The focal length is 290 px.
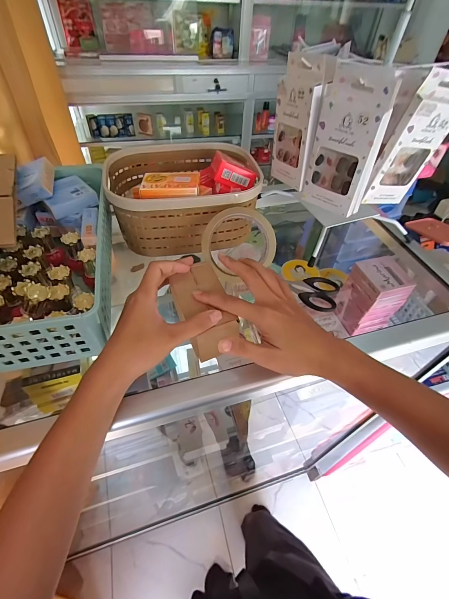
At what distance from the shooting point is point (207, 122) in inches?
62.48

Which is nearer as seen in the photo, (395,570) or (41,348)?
(41,348)

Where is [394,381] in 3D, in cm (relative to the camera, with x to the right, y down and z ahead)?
(16.7, 8.0, 28.9)

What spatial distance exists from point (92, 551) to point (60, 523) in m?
1.052

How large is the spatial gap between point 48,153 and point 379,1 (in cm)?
195.0

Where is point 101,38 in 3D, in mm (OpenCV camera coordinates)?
(-615, -1306, 1471)

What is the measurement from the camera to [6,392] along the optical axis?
1.739 feet

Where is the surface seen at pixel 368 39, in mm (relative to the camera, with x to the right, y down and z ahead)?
(865, -1557, 1758)

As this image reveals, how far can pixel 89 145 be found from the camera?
159.4cm

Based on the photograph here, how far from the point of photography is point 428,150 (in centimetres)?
34.8

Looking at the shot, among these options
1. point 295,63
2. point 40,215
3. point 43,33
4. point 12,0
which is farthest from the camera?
point 43,33

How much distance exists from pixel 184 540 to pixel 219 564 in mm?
140

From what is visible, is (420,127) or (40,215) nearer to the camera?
(420,127)

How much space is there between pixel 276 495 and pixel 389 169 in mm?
1226

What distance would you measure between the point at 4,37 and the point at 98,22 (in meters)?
0.909

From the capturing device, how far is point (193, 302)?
0.323 meters

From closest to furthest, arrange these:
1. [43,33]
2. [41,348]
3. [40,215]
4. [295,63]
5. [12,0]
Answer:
[41,348], [295,63], [40,215], [12,0], [43,33]

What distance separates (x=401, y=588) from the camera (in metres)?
0.896

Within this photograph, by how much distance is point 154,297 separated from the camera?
0.971 ft

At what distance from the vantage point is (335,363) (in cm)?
28.6

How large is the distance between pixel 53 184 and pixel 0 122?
619 millimetres

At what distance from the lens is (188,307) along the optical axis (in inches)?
12.65

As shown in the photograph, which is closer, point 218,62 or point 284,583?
point 284,583
